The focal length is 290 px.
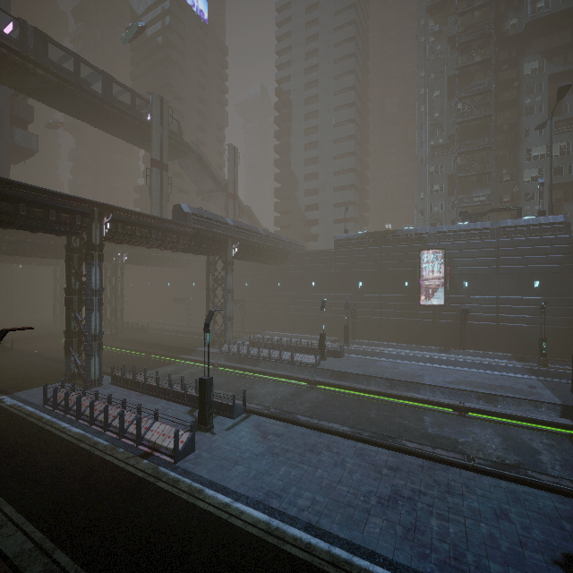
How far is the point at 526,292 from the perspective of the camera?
29.2 metres

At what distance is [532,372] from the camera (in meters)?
23.3

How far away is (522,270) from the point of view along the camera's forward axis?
29.2m

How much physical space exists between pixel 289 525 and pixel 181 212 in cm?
2348

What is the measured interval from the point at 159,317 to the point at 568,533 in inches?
2292

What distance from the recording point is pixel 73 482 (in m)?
9.91

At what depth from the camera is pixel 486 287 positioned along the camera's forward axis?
30.8m

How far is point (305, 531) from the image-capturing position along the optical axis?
796 centimetres

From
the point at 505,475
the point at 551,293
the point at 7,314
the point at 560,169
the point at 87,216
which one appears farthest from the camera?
the point at 7,314

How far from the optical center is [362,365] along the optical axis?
24.9 m

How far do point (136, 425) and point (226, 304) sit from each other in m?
19.1

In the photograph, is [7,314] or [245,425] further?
[7,314]

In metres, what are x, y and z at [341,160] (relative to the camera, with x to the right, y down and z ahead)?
(10.20, -23.31, 53.09)

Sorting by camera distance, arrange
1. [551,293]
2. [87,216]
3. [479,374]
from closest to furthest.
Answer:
[87,216]
[479,374]
[551,293]

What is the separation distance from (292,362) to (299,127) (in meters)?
50.0

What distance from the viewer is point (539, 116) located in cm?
3962

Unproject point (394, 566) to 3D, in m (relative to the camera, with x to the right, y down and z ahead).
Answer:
(2.63, 6.81, 6.97)

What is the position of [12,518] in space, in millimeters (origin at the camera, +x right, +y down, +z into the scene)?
(-7984, 6760, 8336)

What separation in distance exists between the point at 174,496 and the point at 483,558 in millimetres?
8831

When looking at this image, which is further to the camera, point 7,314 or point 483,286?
point 7,314

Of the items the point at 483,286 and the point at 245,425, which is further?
the point at 483,286

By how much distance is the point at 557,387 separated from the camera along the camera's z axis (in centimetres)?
1972

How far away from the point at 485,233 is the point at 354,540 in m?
33.3
